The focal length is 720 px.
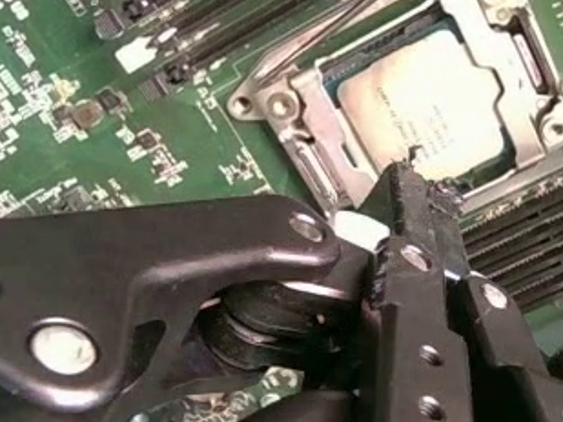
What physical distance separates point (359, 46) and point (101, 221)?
137 mm

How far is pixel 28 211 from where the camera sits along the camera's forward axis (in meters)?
0.249

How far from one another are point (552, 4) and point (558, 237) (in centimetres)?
7.5

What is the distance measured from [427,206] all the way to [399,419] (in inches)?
3.01

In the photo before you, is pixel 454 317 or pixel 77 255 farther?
pixel 454 317

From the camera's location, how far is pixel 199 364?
11.1 cm

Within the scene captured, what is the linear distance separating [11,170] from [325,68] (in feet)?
0.353

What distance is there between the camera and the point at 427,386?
8.6cm

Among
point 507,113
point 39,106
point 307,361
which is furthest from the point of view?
point 39,106

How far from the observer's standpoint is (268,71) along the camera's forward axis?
0.216m

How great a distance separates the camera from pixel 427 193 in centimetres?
15.6

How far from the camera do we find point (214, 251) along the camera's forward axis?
98 millimetres

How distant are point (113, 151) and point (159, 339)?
15.0 centimetres

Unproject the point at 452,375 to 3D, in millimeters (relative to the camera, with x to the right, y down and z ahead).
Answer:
(22, 21, 90)

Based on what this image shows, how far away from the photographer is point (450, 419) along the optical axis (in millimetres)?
82

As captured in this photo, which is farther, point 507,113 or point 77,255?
point 507,113

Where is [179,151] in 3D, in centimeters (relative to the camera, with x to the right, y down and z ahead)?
(-3.2, -1.9, 23.6)

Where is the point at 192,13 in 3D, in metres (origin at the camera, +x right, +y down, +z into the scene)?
(-0.025, -0.056, 0.213)

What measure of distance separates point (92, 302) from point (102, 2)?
0.492ft

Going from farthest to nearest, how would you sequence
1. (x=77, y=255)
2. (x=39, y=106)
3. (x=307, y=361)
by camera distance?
(x=39, y=106)
(x=307, y=361)
(x=77, y=255)

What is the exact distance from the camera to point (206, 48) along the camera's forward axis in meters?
0.216

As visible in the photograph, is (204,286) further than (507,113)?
No

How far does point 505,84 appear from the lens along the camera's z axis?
0.685 feet
